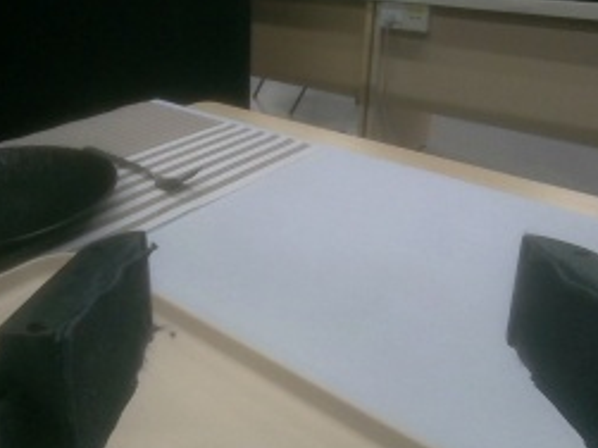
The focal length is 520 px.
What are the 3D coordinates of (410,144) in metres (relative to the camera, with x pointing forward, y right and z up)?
(1.229, 0.262, 0.188)

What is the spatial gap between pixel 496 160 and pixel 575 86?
20.7cm

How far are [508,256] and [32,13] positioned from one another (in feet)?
2.086

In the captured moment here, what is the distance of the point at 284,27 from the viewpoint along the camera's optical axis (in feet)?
4.316

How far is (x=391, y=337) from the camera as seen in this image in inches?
12.53

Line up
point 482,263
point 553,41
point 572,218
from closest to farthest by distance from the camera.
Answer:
point 482,263 → point 572,218 → point 553,41

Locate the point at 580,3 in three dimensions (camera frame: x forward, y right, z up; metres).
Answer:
(0.916, 0.490, 0.385)

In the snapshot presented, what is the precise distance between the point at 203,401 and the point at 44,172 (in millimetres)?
318

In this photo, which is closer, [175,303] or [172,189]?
[175,303]

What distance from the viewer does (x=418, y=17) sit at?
1.111 metres

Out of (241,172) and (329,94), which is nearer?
(241,172)

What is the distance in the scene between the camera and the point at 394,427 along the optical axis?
0.247 meters

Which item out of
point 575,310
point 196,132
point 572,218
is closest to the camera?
point 575,310

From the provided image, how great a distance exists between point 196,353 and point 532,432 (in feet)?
0.594

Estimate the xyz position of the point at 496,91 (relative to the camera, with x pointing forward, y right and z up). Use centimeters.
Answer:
(107.2, 40.4, 27.1)

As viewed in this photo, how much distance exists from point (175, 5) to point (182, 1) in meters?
0.020

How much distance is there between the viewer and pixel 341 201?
1.549ft

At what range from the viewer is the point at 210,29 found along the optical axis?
3.122 feet

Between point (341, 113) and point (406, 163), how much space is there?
2.570 feet

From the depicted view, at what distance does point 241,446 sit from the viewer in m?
0.242

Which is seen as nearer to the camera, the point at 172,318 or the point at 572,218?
the point at 172,318

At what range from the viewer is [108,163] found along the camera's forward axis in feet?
1.510

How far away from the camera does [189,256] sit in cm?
38.4
